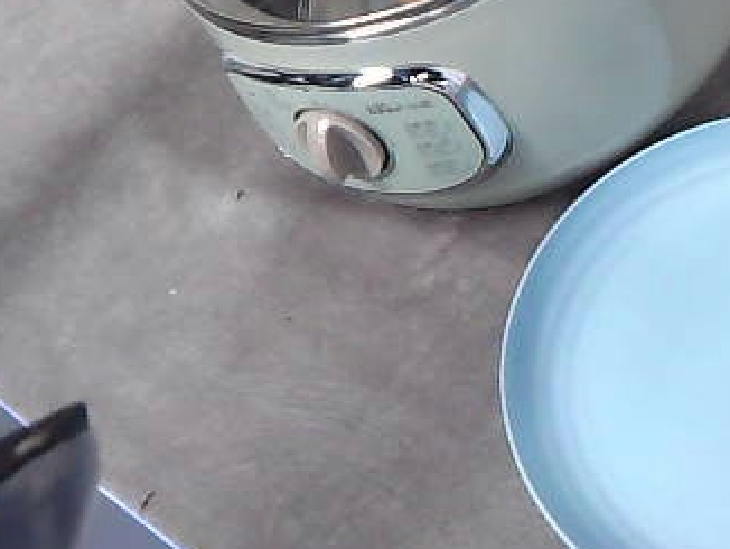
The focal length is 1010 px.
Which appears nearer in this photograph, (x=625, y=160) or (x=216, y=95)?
(x=625, y=160)

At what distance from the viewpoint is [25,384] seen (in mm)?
536

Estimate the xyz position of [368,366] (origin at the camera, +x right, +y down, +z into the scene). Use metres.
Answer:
(0.002, 0.040, 0.448)

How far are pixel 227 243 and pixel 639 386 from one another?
230mm

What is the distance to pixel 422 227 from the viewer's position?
46.8 cm

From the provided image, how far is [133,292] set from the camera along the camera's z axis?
53.3 centimetres

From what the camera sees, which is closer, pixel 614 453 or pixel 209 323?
pixel 614 453

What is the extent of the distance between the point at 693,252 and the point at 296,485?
19.2 centimetres

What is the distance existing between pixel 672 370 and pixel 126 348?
0.27 metres

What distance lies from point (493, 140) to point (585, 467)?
127 mm

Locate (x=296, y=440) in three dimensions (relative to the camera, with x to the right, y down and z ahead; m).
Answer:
(-0.029, 0.072, 0.447)

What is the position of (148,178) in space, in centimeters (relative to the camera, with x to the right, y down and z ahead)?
(-11.9, -5.3, 56.8)

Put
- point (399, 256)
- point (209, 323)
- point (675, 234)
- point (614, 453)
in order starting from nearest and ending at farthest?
point (614, 453) → point (675, 234) → point (399, 256) → point (209, 323)

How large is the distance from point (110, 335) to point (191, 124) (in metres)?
0.13

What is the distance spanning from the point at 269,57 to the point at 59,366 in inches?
9.19

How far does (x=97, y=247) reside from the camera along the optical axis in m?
0.56

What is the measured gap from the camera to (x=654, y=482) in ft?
1.19

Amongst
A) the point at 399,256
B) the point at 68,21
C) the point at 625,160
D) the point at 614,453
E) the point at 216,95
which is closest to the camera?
the point at 614,453

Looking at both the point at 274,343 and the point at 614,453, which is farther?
the point at 274,343

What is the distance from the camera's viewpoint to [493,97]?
0.36 m

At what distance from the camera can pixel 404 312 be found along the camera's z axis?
17.77 inches

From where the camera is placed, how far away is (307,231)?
1.634 feet

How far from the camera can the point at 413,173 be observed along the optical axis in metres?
0.40
